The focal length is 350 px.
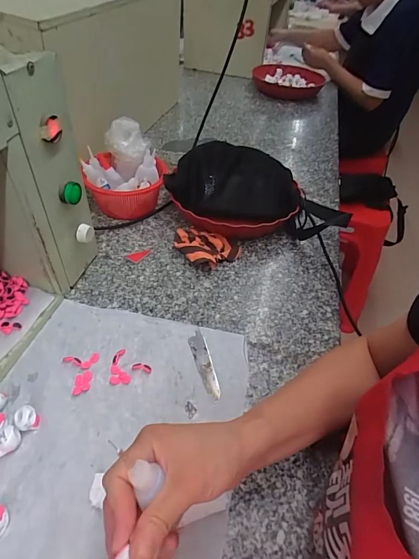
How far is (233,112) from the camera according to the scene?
105.6 cm

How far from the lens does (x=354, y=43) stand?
4.161 ft

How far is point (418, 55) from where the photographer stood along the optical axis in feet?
3.88

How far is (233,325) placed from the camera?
0.49m

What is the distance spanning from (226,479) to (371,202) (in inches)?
45.87

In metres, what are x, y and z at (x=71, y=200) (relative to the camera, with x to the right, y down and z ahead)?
(-0.174, -0.100, 0.440)

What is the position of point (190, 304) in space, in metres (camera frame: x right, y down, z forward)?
(-0.028, 0.036, 0.513)

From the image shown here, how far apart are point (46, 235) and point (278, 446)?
0.34m

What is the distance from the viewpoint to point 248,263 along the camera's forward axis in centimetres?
58.4

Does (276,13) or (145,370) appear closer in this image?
(145,370)

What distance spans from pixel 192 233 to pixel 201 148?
0.518 feet

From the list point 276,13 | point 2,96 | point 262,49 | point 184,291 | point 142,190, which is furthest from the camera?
point 276,13

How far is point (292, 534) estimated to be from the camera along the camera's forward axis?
1.070ft

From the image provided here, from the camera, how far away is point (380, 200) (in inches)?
47.42

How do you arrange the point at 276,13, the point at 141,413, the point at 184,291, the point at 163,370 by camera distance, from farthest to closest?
the point at 276,13
the point at 184,291
the point at 163,370
the point at 141,413

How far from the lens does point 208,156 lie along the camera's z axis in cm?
63.2

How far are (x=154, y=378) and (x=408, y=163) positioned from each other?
1.50 m

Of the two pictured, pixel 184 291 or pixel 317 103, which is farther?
pixel 317 103

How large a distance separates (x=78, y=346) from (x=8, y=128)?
259 mm

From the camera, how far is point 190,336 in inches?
18.53

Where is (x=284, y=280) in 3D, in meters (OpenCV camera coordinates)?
(0.120, 0.002, 0.560)

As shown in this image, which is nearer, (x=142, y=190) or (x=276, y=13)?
(x=142, y=190)

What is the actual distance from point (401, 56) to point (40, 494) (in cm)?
149.6
